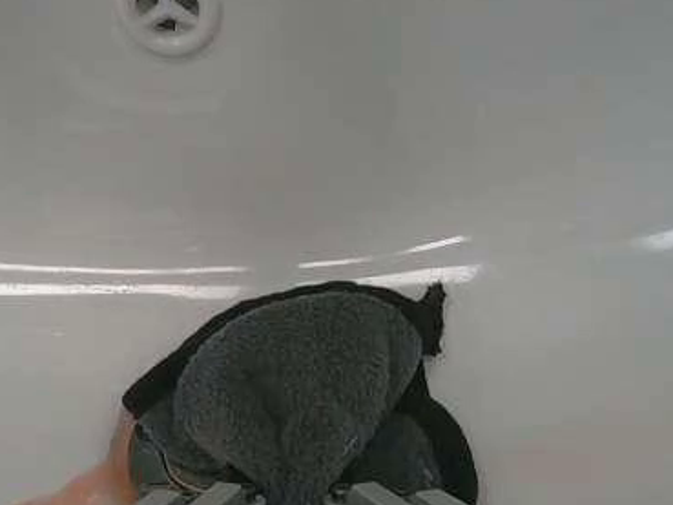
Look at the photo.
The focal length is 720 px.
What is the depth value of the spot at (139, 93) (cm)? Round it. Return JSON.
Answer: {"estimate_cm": 22}
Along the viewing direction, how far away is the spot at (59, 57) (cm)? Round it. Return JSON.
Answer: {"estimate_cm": 21}
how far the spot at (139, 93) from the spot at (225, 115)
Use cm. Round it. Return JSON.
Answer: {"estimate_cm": 3}
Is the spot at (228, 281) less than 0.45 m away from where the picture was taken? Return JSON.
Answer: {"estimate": true}
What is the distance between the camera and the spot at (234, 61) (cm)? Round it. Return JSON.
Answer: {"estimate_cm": 21}
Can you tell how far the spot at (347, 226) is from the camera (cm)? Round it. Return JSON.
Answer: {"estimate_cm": 24}
